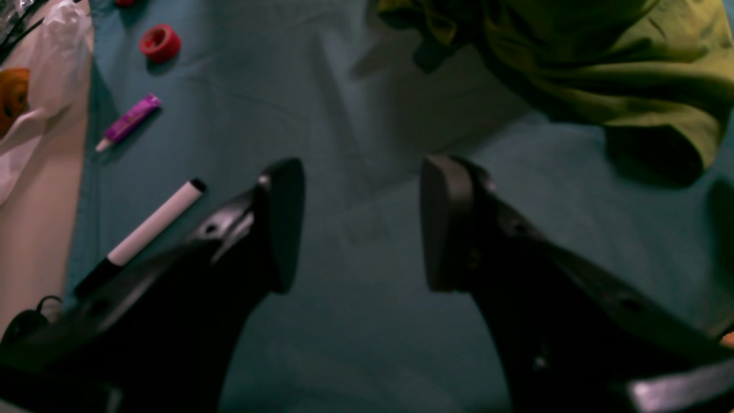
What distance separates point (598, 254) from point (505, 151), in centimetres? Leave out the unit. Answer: 9.9
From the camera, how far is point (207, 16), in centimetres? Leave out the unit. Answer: 40.3
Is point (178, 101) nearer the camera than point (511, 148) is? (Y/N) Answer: N
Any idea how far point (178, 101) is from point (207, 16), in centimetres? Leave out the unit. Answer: 13.5
